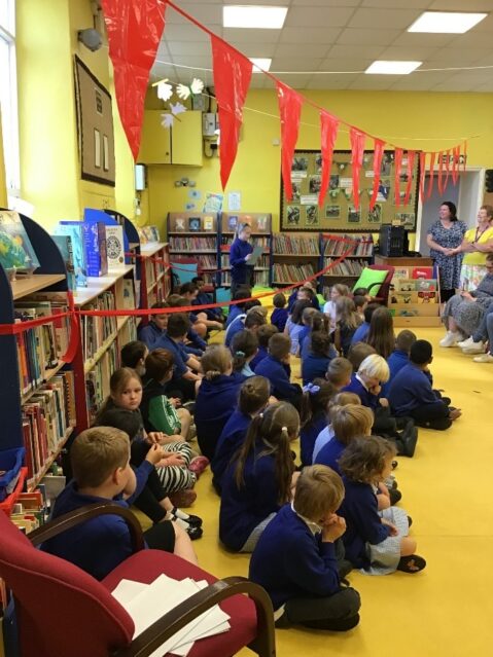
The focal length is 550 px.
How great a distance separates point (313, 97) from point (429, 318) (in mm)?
4121

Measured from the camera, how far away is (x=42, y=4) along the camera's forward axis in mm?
3998

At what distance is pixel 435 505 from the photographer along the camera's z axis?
2.96 m

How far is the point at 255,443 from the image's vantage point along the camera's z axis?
243 centimetres

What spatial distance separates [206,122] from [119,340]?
5.74 metres

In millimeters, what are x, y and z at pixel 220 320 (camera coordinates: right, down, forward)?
(-332, -106, 7129)

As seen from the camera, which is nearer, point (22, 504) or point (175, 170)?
point (22, 504)

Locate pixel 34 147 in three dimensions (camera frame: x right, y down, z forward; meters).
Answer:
(-1.59, -1.36, 4.14)

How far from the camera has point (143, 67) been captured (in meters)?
2.08

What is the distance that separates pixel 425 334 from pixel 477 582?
199 inches

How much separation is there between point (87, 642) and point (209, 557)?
1.42 metres

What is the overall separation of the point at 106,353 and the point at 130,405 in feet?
2.65

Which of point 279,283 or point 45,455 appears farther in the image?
point 279,283

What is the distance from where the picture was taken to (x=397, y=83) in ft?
27.8

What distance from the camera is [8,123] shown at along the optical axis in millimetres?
4062

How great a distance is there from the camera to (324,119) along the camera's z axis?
15.6 feet

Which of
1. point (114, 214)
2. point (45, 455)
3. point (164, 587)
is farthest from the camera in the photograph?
point (114, 214)

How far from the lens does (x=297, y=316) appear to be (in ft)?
17.4

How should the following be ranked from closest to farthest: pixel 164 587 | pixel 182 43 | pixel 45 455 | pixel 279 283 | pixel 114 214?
pixel 164 587, pixel 45 455, pixel 114 214, pixel 182 43, pixel 279 283

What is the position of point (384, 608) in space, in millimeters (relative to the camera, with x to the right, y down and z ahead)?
(539, 1094, 2158)

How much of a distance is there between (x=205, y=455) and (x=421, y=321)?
5.08 m

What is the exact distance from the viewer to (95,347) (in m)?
3.28

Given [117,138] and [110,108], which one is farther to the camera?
[117,138]
